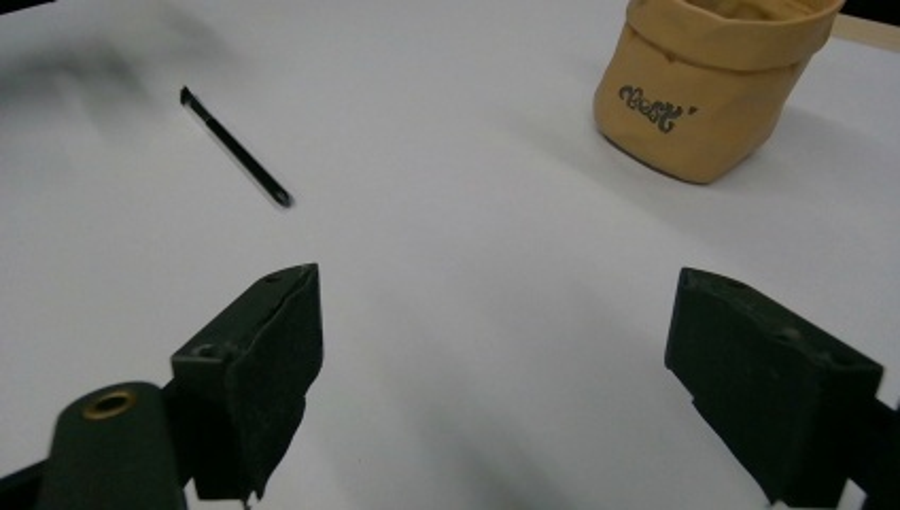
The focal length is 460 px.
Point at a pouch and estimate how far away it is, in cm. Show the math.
Position in the image: (710, 83)
Edge pixels: (622, 29), (783, 100)
Apparent span = √((783 − 622)² + (100 − 29)²) = 176 px
Actual span ≈ 7.3 cm
Distance from the camera = focal length × actual span / apparent span = 460 × 7.3 / 176 = 19.1 cm
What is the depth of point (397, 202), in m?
0.23
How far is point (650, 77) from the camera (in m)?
0.20
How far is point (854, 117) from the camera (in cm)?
24.5
